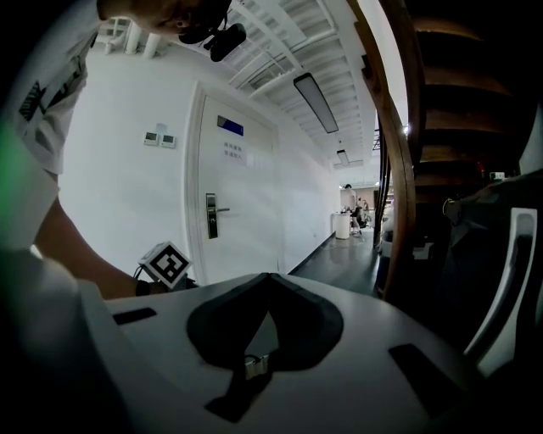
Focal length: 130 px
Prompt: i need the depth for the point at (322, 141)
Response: It's roughly 111.0 in from the lens.

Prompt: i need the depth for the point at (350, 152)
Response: It's roughly 128.4 in from the lens.

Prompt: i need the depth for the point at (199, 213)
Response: It's roughly 33.2 in from the lens.

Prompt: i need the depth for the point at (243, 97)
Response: It's roughly 44.1 in from the lens.

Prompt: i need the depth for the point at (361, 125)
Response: It's roughly 77.4 in from the lens.

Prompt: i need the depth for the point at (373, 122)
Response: It's roughly 60.7 in from the lens.

